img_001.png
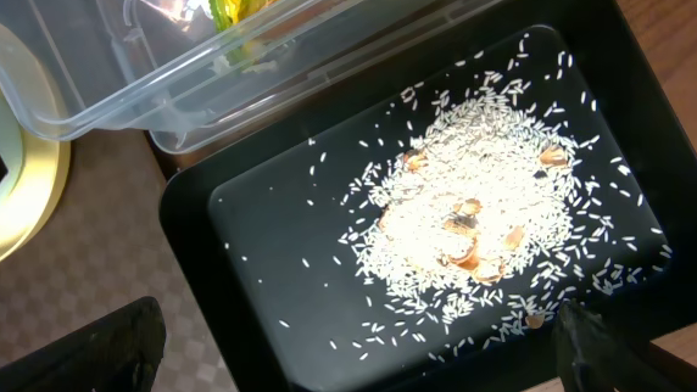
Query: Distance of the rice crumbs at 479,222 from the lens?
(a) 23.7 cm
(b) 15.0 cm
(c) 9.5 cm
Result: a
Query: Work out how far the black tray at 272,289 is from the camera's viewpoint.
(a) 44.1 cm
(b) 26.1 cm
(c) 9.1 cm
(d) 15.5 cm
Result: b
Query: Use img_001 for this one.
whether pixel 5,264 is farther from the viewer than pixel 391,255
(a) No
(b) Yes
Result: b
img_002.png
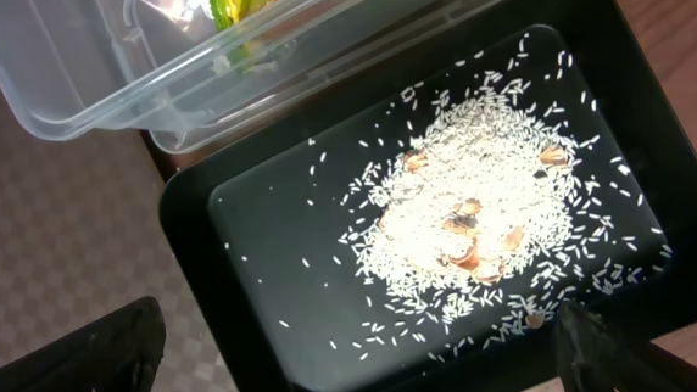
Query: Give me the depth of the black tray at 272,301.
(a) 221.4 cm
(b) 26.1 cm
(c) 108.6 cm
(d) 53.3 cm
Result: b
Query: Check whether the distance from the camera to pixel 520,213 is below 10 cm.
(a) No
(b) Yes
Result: a
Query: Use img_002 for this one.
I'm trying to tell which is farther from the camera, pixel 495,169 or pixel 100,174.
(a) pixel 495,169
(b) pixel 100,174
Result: b
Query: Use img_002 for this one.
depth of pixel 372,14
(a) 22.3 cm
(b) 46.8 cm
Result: a
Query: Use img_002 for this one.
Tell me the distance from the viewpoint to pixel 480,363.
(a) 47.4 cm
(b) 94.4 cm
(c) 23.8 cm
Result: c
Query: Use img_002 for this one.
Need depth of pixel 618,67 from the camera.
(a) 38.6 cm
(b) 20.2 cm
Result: b
